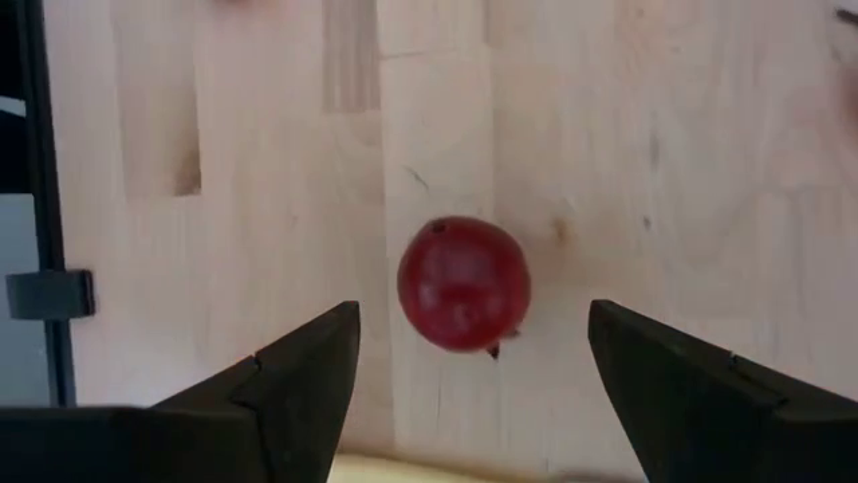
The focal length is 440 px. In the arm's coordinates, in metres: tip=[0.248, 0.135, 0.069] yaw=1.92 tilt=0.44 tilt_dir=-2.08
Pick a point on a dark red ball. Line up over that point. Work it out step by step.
Dark red ball: at (464, 285)
Spot straight below the gripper: (494, 301)
Error right in the image: about -0.009 m
Error up in the image: about 0.005 m
Image right, in the arm's axes = (cos(yaw), sin(yaw)) = (cos(1.92), sin(1.92)) = (-0.342, 0.940)
Image up, in the arm's axes = (-sin(yaw), cos(yaw)) = (-0.940, -0.342)
Move = error right * image right + error up * image up = -0.009 * (-0.342, 0.940) + 0.005 * (-0.940, -0.342) = (-0.002, -0.010) m
New position = tip + move = (0.248, 0.135) + (-0.002, -0.010) = (0.246, 0.125) m
Length of the move = sqrt((-0.002)^2 + (-0.010)^2) = 0.010 m
Lined up to begin with (within 0.02 m)? 0.010 < 0.02, so yes
